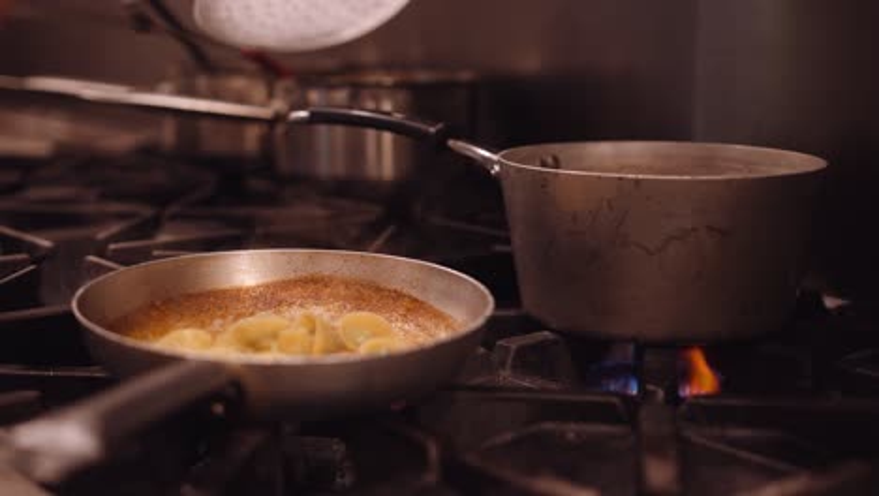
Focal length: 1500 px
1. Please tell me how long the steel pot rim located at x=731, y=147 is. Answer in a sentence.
My estimate is 9.0 in.
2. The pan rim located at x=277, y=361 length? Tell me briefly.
Probably 9.2 in.
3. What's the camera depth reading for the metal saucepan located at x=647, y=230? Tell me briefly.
37.3 in.
